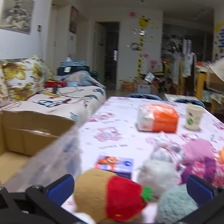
<question>How far off is the white fluffy toy at pixel x=156, y=173 from whoever took this picture?</question>
<answer>241 millimetres</answer>
<question>Would the orange tissue pack at pixel x=157, y=118 go between two walls 84 millimetres apart?</question>
<answer>no</answer>
<question>quick check: the orange tissue pack at pixel x=157, y=118 or the pink-print tablecloth at pixel x=118, y=112 closer to cam?</question>
<answer>the orange tissue pack</answer>
